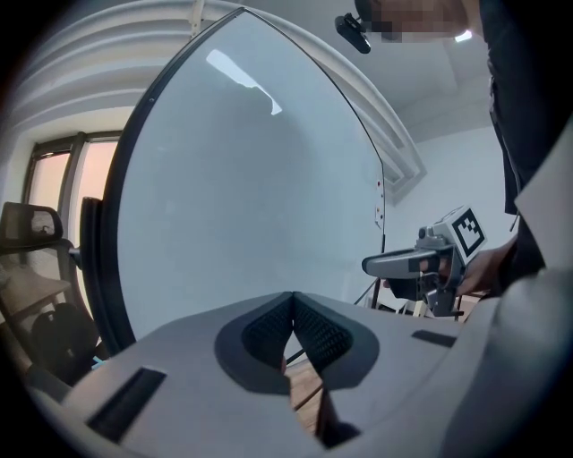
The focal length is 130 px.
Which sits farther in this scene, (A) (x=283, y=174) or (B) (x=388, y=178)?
(B) (x=388, y=178)

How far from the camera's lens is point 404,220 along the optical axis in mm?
1517

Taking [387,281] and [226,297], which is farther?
[387,281]

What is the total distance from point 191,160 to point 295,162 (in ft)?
0.572

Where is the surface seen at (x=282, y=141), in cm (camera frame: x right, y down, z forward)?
(-0.9, -15.1, 21.5)

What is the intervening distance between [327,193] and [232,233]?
9.73 inches

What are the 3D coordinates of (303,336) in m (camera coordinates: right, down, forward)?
(0.012, 0.083, 0.086)

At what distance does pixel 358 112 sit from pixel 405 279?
42.88 inches

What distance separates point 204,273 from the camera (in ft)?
0.459

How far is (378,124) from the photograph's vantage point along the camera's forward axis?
0.831 meters

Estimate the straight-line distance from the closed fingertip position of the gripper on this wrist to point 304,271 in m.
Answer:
0.166

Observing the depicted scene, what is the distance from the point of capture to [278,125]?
8.14 inches

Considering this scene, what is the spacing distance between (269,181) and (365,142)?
68.4 cm

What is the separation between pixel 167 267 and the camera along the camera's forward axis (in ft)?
0.366

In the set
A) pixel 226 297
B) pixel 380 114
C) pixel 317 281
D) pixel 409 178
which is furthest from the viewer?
pixel 409 178

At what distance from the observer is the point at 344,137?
0.399 metres

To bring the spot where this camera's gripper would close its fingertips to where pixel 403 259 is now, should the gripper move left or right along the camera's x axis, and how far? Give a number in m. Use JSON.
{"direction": "right", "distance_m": 0.145}

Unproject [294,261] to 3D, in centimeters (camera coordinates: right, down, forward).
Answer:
(1.2, 6.3, 24.6)

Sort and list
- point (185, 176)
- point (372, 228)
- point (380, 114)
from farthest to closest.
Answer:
1. point (380, 114)
2. point (372, 228)
3. point (185, 176)

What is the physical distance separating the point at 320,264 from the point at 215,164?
283 mm

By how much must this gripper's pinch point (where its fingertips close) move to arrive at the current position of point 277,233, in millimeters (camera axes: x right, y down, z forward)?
(-25, -43, 106)

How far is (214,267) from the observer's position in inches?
5.85

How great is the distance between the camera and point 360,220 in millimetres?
490

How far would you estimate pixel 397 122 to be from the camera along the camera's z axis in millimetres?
710

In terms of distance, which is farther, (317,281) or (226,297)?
(317,281)

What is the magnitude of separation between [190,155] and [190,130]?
0.106 ft

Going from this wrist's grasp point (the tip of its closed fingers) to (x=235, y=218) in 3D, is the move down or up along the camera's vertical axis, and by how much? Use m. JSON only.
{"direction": "up", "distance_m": 0.065}
